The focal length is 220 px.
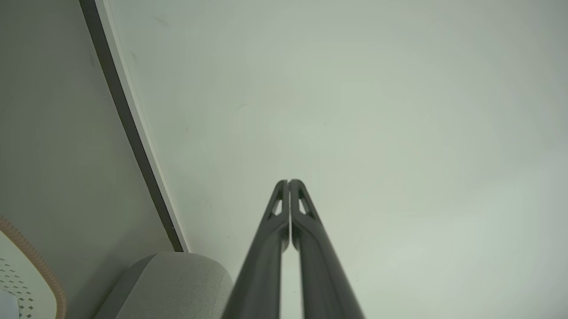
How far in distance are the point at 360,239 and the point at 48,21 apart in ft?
3.675

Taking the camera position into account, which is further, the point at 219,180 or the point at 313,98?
the point at 219,180

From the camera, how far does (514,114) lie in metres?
0.608

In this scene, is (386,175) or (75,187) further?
(386,175)

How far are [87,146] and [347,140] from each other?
0.709 meters

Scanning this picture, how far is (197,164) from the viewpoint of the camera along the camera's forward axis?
0.725 meters

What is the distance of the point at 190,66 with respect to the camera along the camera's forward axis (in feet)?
1.858

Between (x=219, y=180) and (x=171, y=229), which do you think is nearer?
(x=219, y=180)

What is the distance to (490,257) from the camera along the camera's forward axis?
0.938 metres

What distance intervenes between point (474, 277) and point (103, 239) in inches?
60.22

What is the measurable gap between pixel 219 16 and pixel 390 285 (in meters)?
1.276

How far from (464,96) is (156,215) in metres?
1.101

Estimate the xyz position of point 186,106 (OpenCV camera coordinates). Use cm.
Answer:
(-28.3, -18.1, 62.3)

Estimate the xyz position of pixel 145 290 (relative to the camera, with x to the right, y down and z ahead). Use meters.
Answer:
(-0.371, 0.328, 0.567)

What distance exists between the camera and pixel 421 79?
57.1 cm

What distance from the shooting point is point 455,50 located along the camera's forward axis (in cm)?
53.2

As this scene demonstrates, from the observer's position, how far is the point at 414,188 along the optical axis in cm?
75.9

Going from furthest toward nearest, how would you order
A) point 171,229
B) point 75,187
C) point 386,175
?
point 171,229 → point 386,175 → point 75,187

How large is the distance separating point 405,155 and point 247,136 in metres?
0.509

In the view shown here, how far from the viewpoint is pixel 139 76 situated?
1.914ft

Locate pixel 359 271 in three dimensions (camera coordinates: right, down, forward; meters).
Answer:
(0.352, 0.478, 0.997)

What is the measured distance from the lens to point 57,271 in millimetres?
454

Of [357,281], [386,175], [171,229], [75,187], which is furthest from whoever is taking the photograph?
[357,281]
